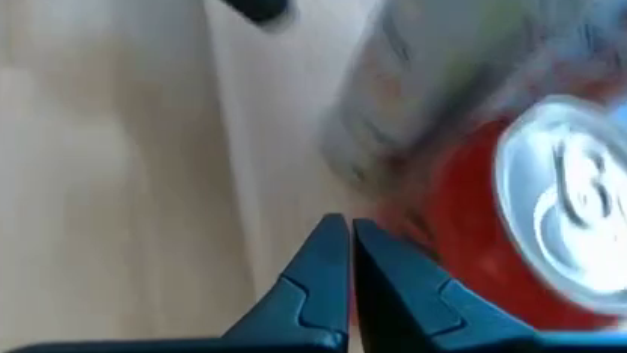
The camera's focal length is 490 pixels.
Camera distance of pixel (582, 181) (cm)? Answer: It's roughly 12.0 cm from the lens.
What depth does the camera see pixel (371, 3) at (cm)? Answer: That's 29.2 cm.
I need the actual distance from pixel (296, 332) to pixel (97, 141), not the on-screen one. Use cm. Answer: 24.3 cm or so.
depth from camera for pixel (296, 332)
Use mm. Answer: 59 mm from the camera.
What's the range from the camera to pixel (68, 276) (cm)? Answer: Its depth is about 24.1 cm.
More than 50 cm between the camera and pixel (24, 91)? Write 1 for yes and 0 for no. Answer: 0
